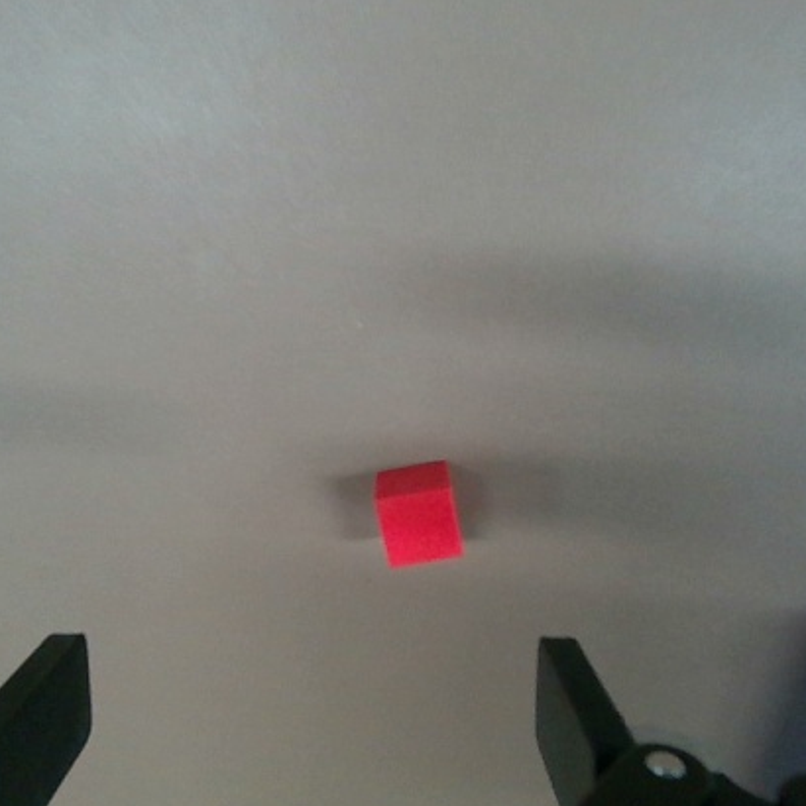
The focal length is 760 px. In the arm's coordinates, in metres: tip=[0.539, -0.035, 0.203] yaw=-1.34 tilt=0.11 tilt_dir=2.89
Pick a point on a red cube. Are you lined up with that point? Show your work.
Red cube: at (415, 496)
Going straight down, the gripper lands at: (362, 449)
Error right in the image: about 0.024 m
Error up in the image: about -0.015 m
Image right, in the arm's axes = (cos(yaw), sin(yaw)) = (cos(-1.34), sin(-1.34)) = (0.229, -0.973)
Image up, in the arm's axes = (-sin(yaw), cos(yaw)) = (0.973, 0.229)
Move = error right * image right + error up * image up = 0.024 * (0.229, -0.973) + (-0.015) * (0.973, 0.229) = (-0.009, -0.027) m
New position = tip + move = (0.539, -0.035) + (-0.009, -0.027) = (0.530, -0.062) m
Distance to move = sqrt((-0.009)^2 + (-0.027)^2) = 0.028 m
Lined up (within 0.02 m)? 0.028 >= 0.02, so no
